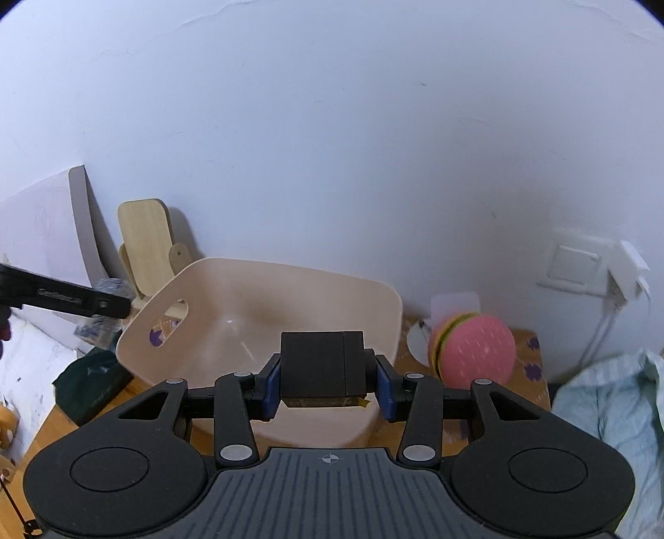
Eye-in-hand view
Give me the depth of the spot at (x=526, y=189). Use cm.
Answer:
28.1cm.
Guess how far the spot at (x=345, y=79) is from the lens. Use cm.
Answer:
27.2cm.
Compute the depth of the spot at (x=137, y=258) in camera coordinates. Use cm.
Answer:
46.1cm.
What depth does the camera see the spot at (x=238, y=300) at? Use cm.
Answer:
42.3cm.
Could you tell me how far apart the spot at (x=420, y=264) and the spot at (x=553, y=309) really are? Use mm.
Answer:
215mm.
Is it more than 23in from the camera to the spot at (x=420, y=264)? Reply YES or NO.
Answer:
NO.
